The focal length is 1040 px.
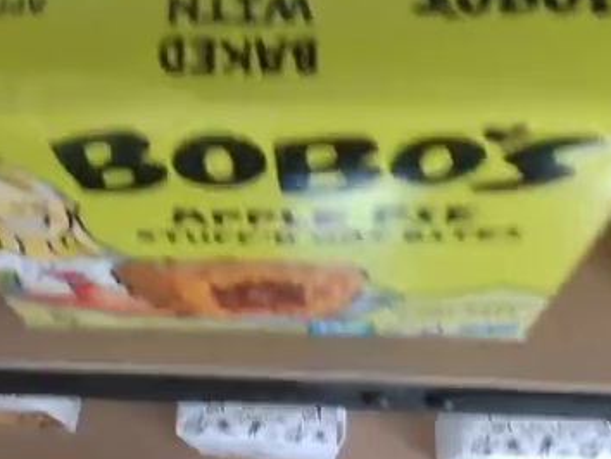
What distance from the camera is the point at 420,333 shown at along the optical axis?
0.317 m

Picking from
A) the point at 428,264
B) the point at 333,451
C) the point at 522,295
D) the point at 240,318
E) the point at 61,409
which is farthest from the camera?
the point at 61,409

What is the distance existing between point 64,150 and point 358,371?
0.502 feet

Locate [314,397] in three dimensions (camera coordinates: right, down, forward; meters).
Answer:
(0.003, 0.057, 0.354)

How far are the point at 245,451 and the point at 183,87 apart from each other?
710 mm

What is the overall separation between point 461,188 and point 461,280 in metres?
0.060

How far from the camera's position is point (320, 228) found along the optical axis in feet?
0.763

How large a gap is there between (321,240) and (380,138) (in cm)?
5.1

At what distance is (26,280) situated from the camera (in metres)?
0.278

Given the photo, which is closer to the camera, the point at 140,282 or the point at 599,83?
the point at 599,83

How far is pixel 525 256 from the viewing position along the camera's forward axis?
25.1cm

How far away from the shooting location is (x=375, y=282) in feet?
0.882

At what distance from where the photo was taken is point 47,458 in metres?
0.961

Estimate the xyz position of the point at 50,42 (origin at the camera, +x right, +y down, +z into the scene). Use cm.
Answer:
(-4.7, -3.4, 18.7)

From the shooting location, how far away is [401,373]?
32.4 centimetres

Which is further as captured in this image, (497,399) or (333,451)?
(333,451)

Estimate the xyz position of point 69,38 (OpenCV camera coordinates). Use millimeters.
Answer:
(-43, -35, 187)

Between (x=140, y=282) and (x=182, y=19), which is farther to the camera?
(x=140, y=282)

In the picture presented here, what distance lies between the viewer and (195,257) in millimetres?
252

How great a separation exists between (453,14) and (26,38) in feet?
0.255

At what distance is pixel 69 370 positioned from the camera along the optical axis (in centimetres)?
32.9

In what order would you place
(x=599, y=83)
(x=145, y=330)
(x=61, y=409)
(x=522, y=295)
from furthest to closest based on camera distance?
(x=61, y=409)
(x=145, y=330)
(x=522, y=295)
(x=599, y=83)

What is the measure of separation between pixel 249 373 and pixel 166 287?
0.064 metres
